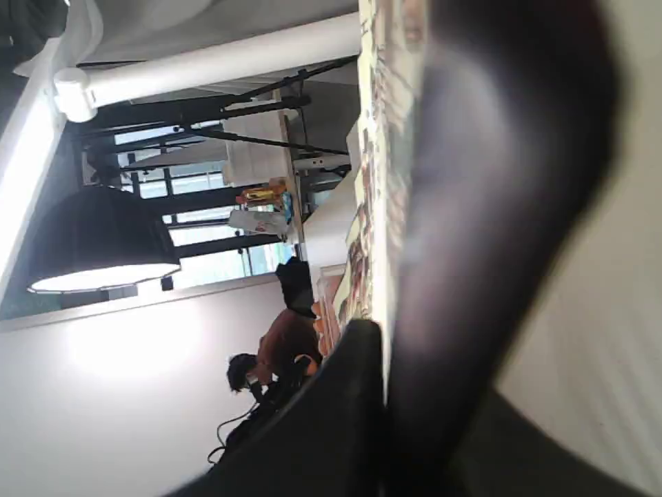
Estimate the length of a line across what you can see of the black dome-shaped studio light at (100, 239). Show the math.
Real span ≈ 55.2 cm
Endpoints: (95, 186), (105, 290)
Apparent span = √((105 - 95)² + (290 - 186)²) = 104 px
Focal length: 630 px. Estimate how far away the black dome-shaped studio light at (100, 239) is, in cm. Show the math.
Depth = focal length · real span / apparent span = 630 · 55.2 / 104 = 334.4 cm
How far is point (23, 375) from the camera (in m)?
3.308
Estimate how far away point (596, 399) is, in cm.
42.8
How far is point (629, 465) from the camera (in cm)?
40.2
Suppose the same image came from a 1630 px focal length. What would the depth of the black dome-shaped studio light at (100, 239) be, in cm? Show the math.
Depth = focal length · real span / apparent span = 1630 · 55.2 / 104 = 865.2 cm
